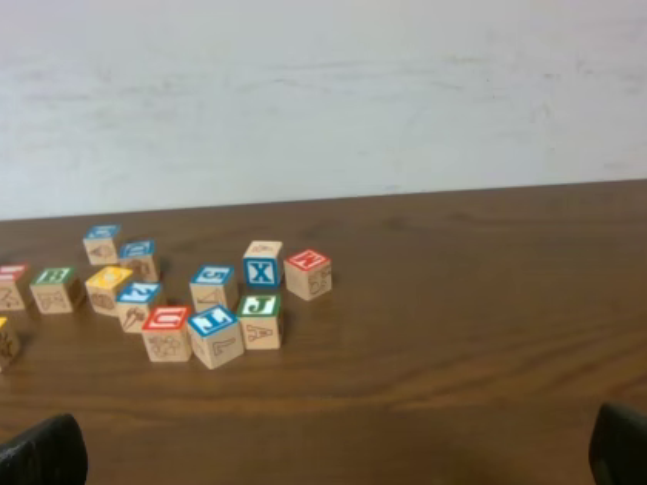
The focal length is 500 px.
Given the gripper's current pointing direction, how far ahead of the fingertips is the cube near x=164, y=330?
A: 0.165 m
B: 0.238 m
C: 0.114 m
B
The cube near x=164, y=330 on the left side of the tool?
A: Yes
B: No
A
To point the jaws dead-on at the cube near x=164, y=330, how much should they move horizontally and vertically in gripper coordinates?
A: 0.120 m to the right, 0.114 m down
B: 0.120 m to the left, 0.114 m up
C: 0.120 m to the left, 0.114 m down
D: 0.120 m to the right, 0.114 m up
C
